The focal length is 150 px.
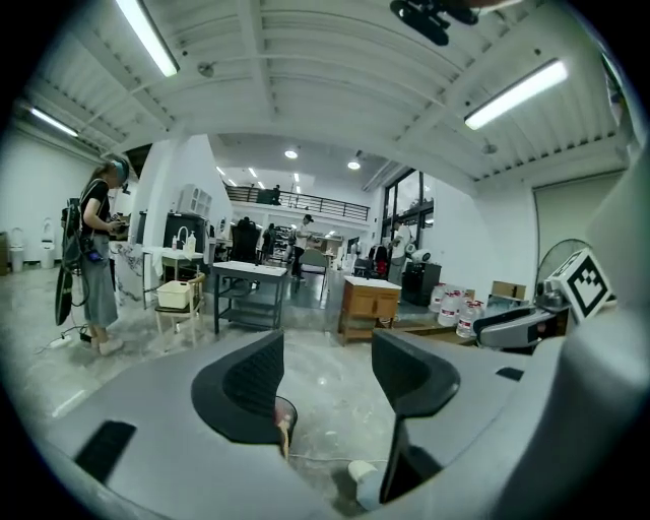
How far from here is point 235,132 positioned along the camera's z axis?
1690 mm

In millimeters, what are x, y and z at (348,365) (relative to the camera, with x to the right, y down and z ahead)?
(188, 1041, 1296)

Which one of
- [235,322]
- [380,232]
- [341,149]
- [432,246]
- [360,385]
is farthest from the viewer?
[380,232]

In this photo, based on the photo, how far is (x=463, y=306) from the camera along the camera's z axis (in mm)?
1871

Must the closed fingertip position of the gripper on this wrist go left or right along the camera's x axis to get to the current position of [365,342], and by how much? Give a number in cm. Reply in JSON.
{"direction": "right", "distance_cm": 44.0}

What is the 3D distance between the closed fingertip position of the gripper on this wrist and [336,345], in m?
1.801

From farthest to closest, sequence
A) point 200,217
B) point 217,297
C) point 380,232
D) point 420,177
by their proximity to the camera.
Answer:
point 380,232
point 420,177
point 200,217
point 217,297

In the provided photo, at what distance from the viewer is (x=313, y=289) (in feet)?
9.657

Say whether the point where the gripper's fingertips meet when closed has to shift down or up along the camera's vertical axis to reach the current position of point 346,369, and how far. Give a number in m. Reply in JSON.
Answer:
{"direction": "down", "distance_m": 0.985}

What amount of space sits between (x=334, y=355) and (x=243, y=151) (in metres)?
8.193

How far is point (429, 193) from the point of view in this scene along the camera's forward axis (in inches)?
164.39

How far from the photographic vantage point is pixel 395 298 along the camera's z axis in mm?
1672

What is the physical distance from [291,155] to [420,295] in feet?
22.861

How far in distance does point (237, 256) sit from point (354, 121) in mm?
2838

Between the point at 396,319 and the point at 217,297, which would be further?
the point at 396,319

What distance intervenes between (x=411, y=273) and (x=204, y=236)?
3.964 metres

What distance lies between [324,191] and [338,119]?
5.898m

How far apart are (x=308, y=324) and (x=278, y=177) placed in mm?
7672

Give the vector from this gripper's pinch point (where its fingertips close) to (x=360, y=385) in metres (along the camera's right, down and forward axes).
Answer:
(0.244, 1.002, 0.923)

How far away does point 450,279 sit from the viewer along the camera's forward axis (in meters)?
2.889

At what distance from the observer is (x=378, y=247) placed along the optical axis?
607.2 cm

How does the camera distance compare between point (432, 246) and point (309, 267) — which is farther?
point (432, 246)

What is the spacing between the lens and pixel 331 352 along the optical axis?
1476mm

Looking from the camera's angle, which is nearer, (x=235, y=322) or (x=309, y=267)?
(x=235, y=322)

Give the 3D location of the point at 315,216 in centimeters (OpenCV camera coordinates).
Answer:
(-67.8, -198.6, 725.5)

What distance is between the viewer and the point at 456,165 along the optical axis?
2.021 m

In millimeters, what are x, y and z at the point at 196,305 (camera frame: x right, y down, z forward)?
(-1221, 438, 1115)
